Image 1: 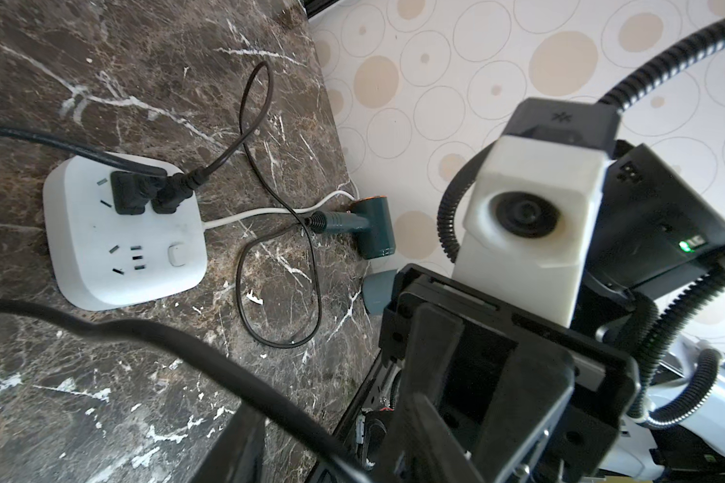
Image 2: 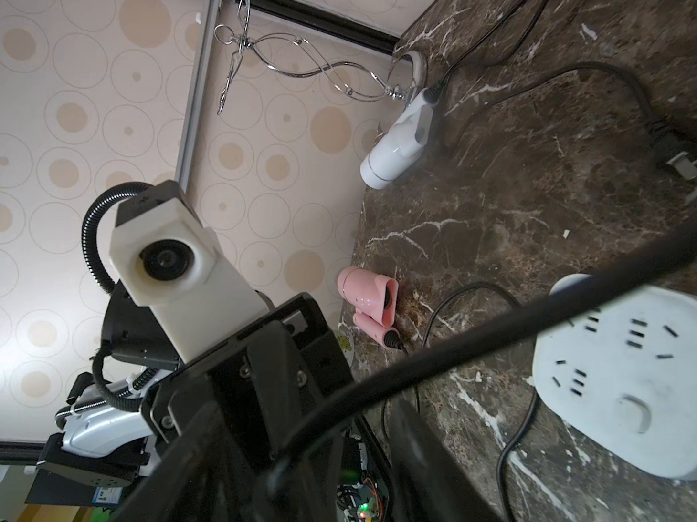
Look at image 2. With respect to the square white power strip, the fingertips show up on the left side of the frame.
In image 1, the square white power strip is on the left.
